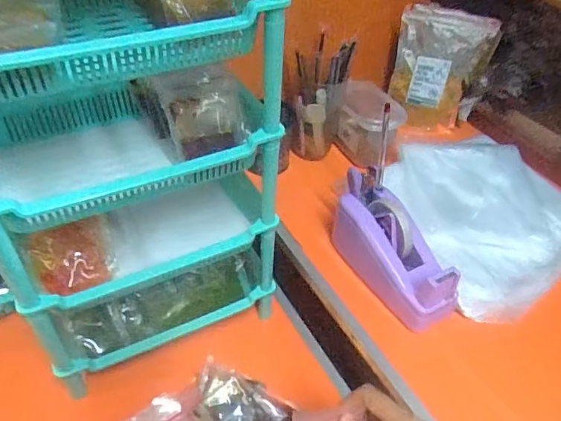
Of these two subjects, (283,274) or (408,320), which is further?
(283,274)

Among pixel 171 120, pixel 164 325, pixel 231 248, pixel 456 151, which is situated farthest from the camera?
pixel 456 151

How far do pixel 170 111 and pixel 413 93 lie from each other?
54.1cm

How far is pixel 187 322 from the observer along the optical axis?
0.673m

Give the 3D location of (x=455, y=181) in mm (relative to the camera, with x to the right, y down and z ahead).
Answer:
(277, -46, 760)

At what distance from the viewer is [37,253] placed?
1.803ft

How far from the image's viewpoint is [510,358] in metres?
0.641

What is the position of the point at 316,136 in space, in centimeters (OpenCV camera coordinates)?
(6.1, -12.4, 80.8)

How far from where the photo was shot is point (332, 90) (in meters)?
0.762

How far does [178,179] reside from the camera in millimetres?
499

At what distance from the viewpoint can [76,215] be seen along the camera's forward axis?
1.522 ft

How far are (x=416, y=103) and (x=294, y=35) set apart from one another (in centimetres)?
28.2

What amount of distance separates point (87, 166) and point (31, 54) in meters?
0.193

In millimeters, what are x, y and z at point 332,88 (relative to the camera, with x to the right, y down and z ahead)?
(82, -194, 760)

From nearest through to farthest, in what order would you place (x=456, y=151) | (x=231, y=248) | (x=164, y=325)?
(x=231, y=248) → (x=164, y=325) → (x=456, y=151)

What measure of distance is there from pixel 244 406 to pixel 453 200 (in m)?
0.426

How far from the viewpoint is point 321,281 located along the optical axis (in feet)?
2.170

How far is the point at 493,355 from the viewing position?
2.139 feet

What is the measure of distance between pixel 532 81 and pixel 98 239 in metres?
0.777

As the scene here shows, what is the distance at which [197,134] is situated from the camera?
1.669ft

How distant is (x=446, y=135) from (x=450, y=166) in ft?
0.536

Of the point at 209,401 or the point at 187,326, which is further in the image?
the point at 187,326

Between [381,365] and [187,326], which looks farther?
[187,326]
